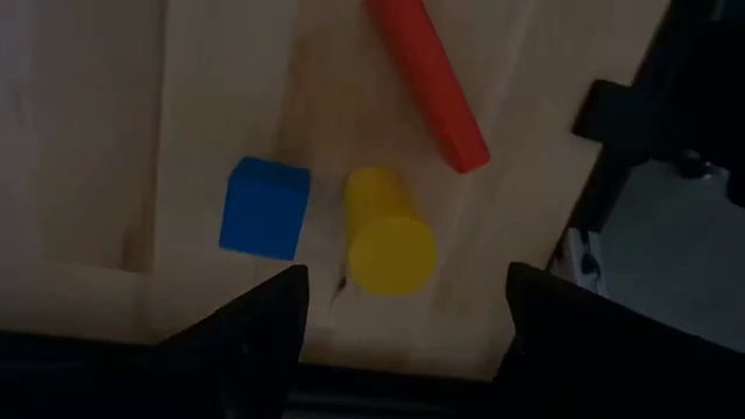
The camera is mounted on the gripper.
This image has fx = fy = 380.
Question: Scrolling through this picture from its upper end, which of the blue cube seen at (268, 185) or the red bar do you come across first?
Answer: the red bar

Question: Between the claim that the blue cube seen at (268, 185) is further left than the red bar and the claim that the red bar is further left than the blue cube seen at (268, 185), which is correct, the second claim or the first claim?
Answer: the first claim

Question: For a vector drawn from the blue cube seen at (268, 185) to the yellow cylinder seen at (391, 254) in image coordinates, does its horizontal component point left or right?
Answer: right

Question: Turn the image upside down: which of the red bar or the blue cube seen at (268, 185) would now appear higher?
Answer: the blue cube

